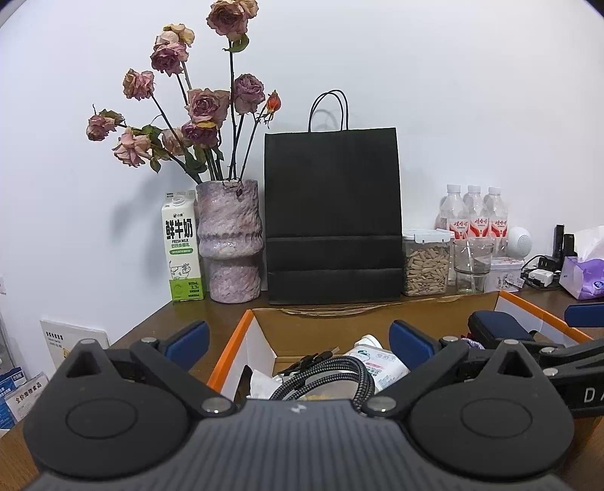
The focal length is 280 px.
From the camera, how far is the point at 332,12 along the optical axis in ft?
1.70

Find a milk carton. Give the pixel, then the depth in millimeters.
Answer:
[183,249], 550 millimeters

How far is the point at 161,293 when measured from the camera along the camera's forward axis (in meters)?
0.68

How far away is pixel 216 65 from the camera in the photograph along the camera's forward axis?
1.864 feet

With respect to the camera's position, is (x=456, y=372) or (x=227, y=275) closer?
(x=456, y=372)

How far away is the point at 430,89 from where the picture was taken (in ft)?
1.79

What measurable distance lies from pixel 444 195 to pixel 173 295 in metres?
0.65

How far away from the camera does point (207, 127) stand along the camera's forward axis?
0.40 metres

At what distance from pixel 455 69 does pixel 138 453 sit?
0.82 m

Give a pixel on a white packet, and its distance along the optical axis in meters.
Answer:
(381,365), 0.231 meters

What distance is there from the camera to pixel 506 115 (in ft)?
1.75

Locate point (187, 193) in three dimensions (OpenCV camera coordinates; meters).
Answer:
(-0.240, -0.126, 0.559)

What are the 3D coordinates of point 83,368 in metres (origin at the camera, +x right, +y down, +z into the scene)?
(-0.074, 0.039, 0.069)

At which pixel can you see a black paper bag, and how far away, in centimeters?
(332, 215), 50.7 centimeters

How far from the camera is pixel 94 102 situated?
0.60m

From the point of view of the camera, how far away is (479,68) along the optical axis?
0.51 metres

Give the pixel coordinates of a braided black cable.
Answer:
(364, 379)

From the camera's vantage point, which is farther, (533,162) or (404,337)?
(533,162)

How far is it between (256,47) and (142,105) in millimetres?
336

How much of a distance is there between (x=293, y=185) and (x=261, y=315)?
275 mm

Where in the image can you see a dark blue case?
(498, 327)

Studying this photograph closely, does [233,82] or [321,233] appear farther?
[321,233]
